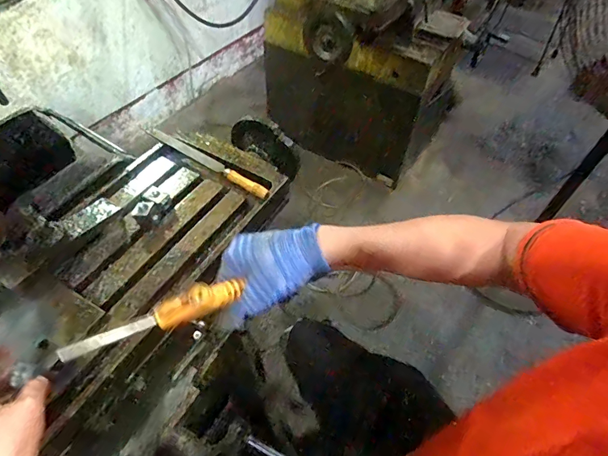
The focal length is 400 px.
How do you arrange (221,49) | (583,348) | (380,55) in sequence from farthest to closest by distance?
(221,49), (380,55), (583,348)

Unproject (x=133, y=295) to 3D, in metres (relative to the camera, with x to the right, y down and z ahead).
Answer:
(-0.225, 0.089, 0.526)

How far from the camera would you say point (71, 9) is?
4.979 ft

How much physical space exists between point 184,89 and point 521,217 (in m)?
1.800

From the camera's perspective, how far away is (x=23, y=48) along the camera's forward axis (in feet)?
4.752

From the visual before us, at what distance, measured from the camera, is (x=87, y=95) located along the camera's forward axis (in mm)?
1739

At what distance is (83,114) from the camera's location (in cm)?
179.5

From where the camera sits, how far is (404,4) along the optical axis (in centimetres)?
125.6

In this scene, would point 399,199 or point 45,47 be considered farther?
point 399,199

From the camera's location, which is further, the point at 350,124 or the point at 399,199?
the point at 399,199

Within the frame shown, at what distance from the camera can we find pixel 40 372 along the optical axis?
38.7cm

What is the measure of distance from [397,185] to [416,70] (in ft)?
2.109

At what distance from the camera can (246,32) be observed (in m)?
2.478

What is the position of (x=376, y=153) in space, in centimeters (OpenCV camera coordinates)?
(34.8, -35.5, 189.8)

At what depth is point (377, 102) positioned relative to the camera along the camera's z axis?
1648mm

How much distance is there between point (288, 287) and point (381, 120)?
1.550 meters

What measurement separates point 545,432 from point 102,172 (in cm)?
65.1

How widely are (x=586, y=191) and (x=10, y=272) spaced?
1.674 meters

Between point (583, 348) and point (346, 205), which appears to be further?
point (346, 205)

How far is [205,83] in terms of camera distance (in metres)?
2.315

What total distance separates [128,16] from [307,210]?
45.96 inches

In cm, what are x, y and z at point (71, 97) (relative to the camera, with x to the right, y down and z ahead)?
(-98.7, -55.3, 169.8)

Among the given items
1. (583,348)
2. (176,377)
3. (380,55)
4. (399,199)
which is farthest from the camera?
(399,199)
